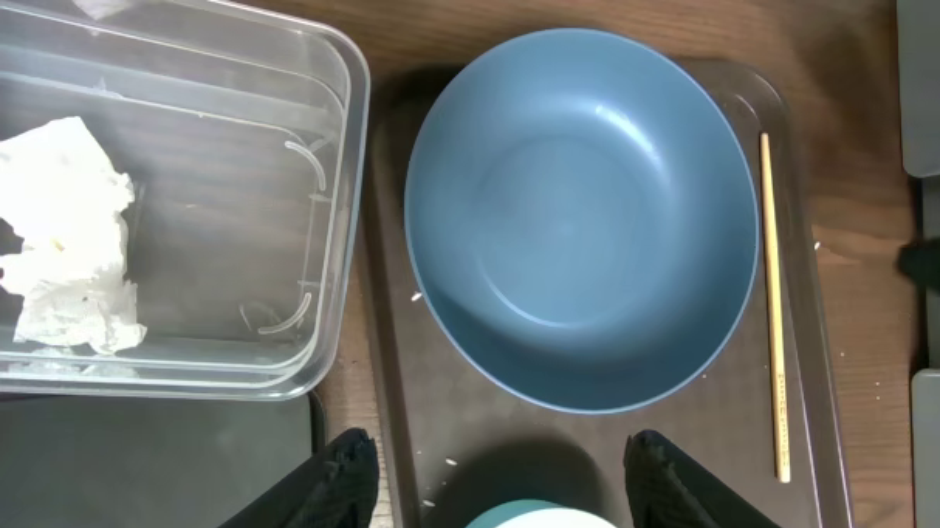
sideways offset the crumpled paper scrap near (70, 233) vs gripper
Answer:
left by 184 mm
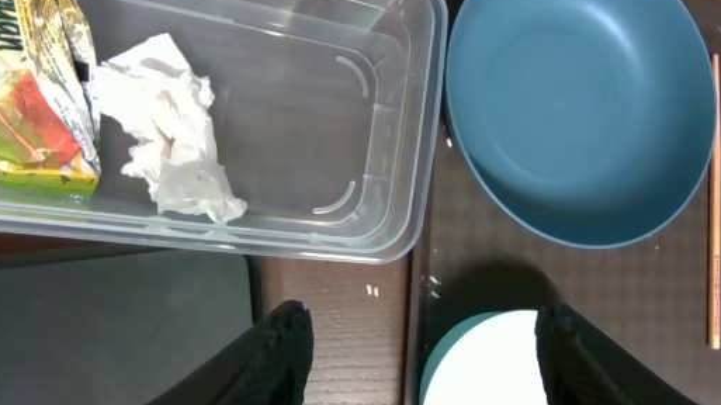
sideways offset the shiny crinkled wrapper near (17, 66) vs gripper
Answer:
left by 179 mm
